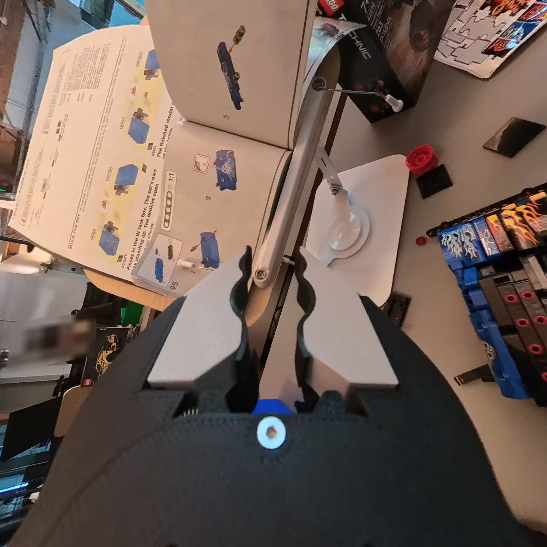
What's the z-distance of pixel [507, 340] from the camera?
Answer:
15.2 centimetres
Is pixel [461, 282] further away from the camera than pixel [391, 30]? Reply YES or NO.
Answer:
NO
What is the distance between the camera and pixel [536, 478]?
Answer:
18.5 centimetres
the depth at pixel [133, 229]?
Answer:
26.3 centimetres
